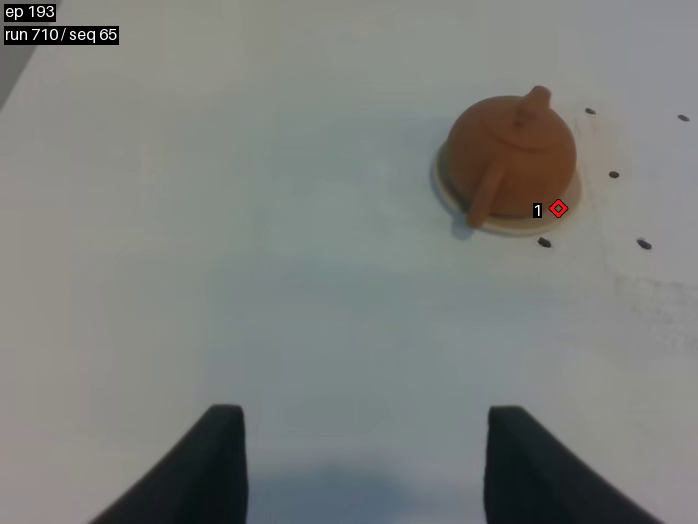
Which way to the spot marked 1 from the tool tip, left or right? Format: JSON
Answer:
{"result": "right"}
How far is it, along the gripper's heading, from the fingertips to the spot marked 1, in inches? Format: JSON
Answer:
{"result_in": 13.7}
